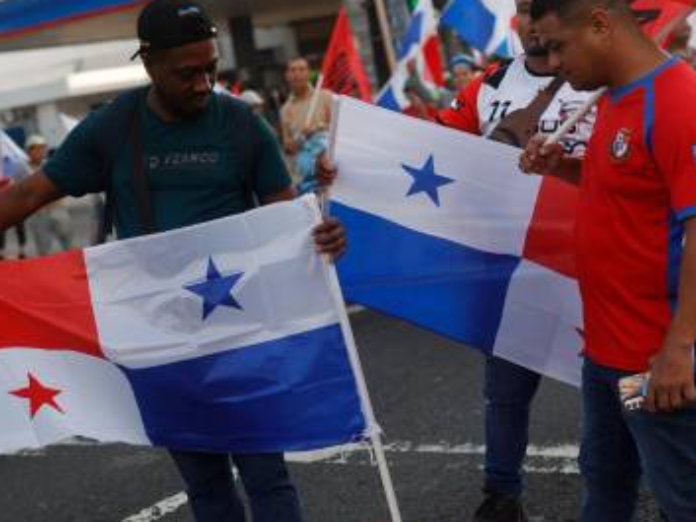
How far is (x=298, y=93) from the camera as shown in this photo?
11925mm

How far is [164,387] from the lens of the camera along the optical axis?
12.9 feet

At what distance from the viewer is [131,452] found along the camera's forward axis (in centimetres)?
675

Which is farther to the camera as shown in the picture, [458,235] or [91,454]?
[91,454]

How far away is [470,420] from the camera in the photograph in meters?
6.47

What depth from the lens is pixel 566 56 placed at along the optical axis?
3194 mm

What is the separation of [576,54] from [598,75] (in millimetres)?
80

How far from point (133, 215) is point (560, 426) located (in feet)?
9.67

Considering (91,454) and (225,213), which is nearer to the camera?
(225,213)

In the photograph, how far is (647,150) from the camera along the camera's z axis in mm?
3095

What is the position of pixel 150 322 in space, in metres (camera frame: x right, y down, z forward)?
(-0.63, 0.20, 3.96)

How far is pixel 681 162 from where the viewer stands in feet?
9.88

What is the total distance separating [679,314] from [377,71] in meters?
16.6

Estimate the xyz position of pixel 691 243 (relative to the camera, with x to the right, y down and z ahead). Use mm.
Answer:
(824, -42, 3022)

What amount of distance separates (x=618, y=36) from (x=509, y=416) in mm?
1779

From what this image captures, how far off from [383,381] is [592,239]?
443 cm

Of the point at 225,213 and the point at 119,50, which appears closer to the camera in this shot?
the point at 225,213

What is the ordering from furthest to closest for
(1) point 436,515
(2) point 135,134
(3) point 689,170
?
1. (1) point 436,515
2. (2) point 135,134
3. (3) point 689,170

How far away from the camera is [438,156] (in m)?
4.24

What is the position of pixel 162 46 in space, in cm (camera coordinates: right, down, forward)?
(-54, -62, 361)

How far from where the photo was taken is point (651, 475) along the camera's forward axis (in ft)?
10.9

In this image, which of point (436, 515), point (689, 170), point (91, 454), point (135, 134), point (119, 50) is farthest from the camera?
point (119, 50)

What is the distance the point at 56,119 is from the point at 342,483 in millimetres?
48733
